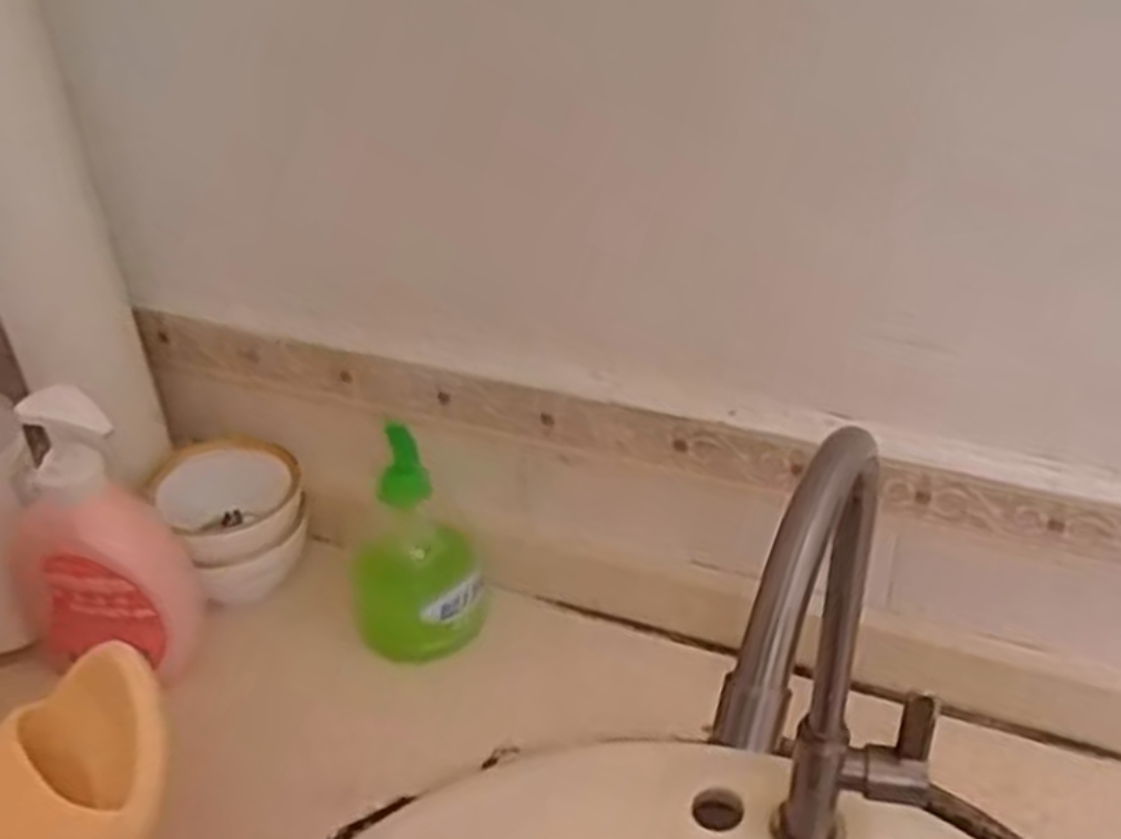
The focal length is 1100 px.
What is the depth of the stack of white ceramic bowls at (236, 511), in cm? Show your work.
Edges: (226, 437), (226, 606)
Real span ≈ 11.8 cm
Span in the image = 606 − 437 = 169 px
Distance = focal length × real span ÷ span in the image = 1100 × 11.8 ÷ 169 = 76.8 cm
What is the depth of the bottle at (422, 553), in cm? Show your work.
Edges: (400, 421), (416, 663)
Real span ≈ 15.4 cm
Span in the image = √((416 − 400)² + (663 − 421)²) = 243 px
Distance = focal length × real span ÷ span in the image = 1100 × 15.4 ÷ 243 = 69.7 cm
